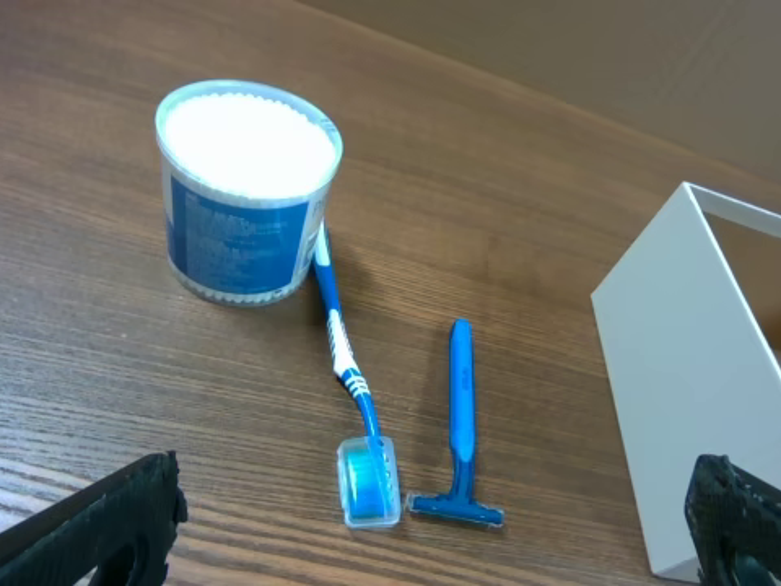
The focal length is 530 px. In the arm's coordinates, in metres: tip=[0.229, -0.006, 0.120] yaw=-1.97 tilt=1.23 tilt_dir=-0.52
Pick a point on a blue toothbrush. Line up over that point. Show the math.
Blue toothbrush: pixel (345, 357)
Spot straight below the gripper: below the image
Error right in the image ≈ -0.004 m
Error up in the image ≈ 0.117 m
Image right, in the arm's axes = (cos(yaw), sin(yaw)) = (cos(-1.97), sin(-1.97)) = (-0.389, -0.921)
Image up, in the arm's axes = (-sin(yaw), cos(yaw)) = (0.921, -0.389)
Move = error right × image right + error up × image up = -0.004 × (-0.389, -0.921) + 0.117 × (0.921, -0.389) = (0.109, -0.042) m
Goal = tip + move = (0.229, -0.006) + (0.109, -0.042) = (0.338, -0.048) m
Distance to move = √(0.109² + (-0.042)²) = 0.117 m
Lined up to begin with (within 0.02 m)? 0.117 ≥ 0.02, so no
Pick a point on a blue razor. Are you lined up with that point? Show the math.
Blue razor: pixel (461, 427)
Spot straight below the gripper: below the image
Error right in the image ≈ 0.056 m
Error up in the image ≈ 0.088 m
Image right, in the arm's axes = (cos(yaw), sin(yaw)) = (cos(-1.97), sin(-1.97)) = (-0.389, -0.921)
Image up, in the arm's axes = (-sin(yaw), cos(yaw)) = (0.921, -0.389)
Move = error right × image right + error up × image up = 0.056 × (-0.389, -0.921) + 0.088 × (0.921, -0.389) = (0.059, -0.086) m
Goal = tip + move = (0.229, -0.006) + (0.059, -0.086) = (0.288, -0.092) m
Distance to move = √(0.059² + (-0.086)²) = 0.104 m
Lined up (within 0.02 m)? 0.104 ≥ 0.02, so no
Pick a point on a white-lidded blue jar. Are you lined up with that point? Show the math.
White-lidded blue jar: pixel (246, 192)
Spot straight below the gripper: below the image
Error right in the image ≈ -0.062 m
Error up in the image ≈ 0.137 m
Image right, in the arm's axes = (cos(yaw), sin(yaw)) = (cos(-1.97), sin(-1.97)) = (-0.389, -0.921)
Image up, in the arm's axes = (-sin(yaw), cos(yaw)) = (0.921, -0.389)
Move = error right × image right + error up × image up = -0.062 × (-0.389, -0.921) + 0.137 × (0.921, -0.389) = (0.150, 0.004) m
Goal = tip + move = (0.229, -0.006) + (0.150, 0.004) = (0.379, -0.002) m
Distance to move = √(0.150² + 0.004²) = 0.150 m
Lined up (within 0.02 m)? 0.150 ≥ 0.02, so no
